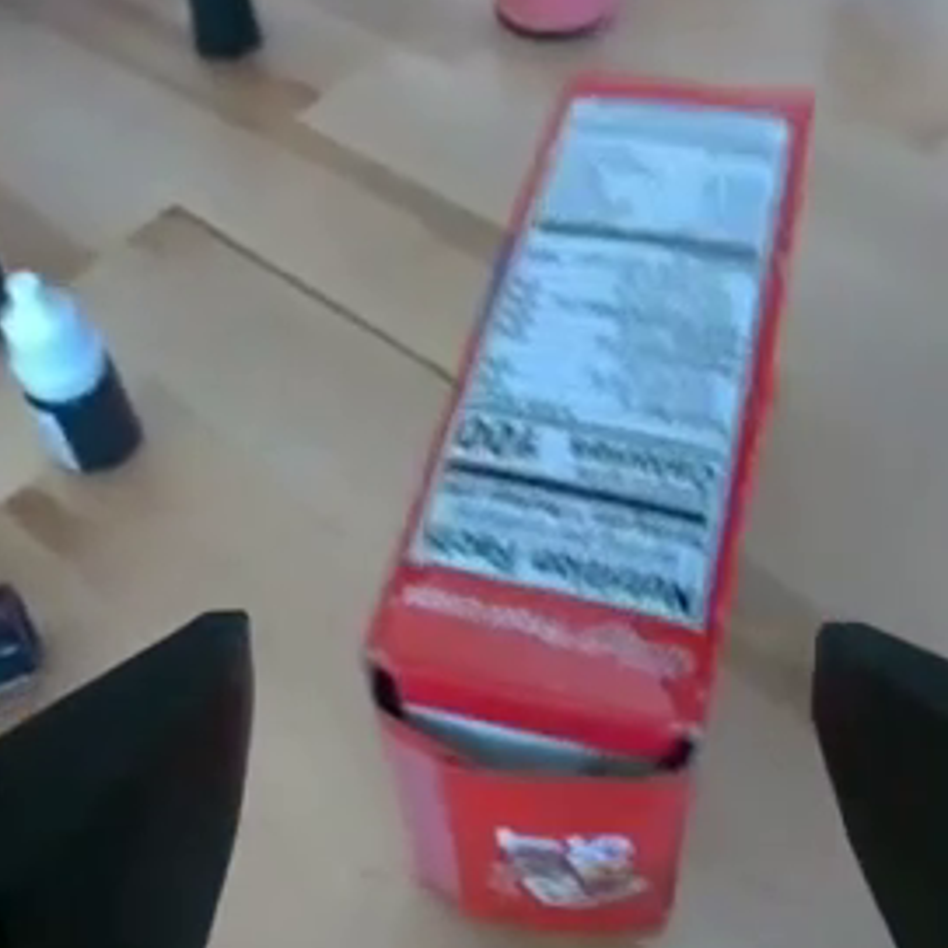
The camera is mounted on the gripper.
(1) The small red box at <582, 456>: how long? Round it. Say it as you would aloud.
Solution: Six inches.
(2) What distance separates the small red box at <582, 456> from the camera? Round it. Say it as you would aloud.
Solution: Six inches.
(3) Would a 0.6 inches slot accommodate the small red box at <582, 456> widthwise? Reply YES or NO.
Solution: NO.
